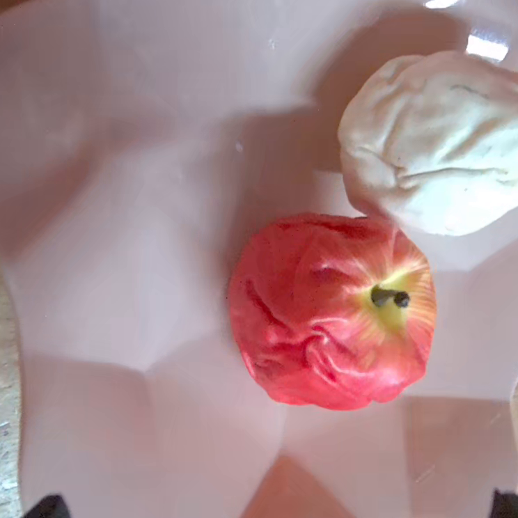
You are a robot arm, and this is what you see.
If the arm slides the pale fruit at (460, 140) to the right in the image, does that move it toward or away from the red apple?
away from

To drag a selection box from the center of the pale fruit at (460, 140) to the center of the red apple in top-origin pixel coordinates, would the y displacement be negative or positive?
positive

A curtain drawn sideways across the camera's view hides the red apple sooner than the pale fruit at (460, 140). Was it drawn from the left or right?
left

